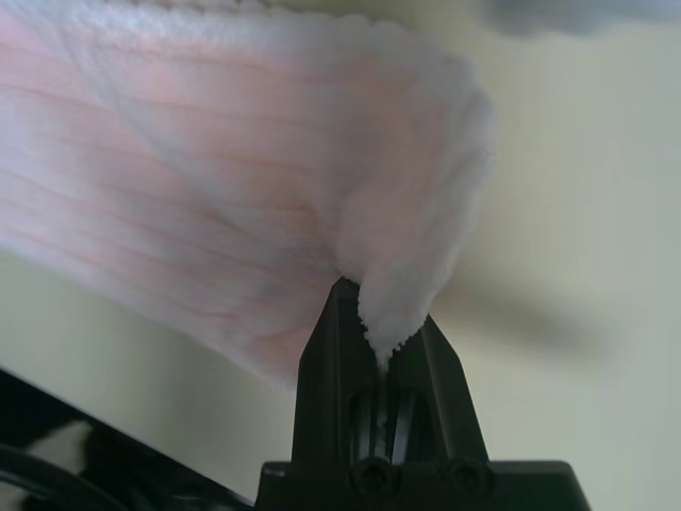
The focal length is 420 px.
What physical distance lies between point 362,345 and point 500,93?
0.083m

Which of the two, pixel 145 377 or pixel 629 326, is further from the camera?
pixel 145 377

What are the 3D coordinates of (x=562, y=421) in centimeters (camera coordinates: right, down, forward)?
(8.2, 6.0, 14.9)

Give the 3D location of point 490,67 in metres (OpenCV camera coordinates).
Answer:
(0.044, -0.053, 0.118)

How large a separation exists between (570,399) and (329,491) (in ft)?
0.401

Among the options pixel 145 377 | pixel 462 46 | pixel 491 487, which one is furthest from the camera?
pixel 145 377

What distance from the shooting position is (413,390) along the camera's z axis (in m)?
0.081

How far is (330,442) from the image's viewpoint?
0.072 metres

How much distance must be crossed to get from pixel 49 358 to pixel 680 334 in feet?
1.034

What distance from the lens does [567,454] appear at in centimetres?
15.2

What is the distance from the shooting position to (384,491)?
0.060 m

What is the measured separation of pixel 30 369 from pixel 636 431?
1.071 feet

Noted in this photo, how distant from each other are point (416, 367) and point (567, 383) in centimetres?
9.3

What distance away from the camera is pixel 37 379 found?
0.877ft

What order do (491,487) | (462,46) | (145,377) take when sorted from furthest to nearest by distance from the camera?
(145,377)
(462,46)
(491,487)

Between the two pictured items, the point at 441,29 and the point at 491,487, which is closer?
the point at 491,487

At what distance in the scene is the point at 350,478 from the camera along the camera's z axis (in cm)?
6.2

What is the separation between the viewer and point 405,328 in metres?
0.095

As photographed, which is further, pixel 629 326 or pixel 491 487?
pixel 629 326

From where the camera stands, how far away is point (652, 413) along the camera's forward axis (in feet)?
0.466

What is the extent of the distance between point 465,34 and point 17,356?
1.029ft

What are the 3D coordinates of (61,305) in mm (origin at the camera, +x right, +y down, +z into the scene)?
(-156, 28, 236)

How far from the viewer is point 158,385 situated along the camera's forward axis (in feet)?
0.744
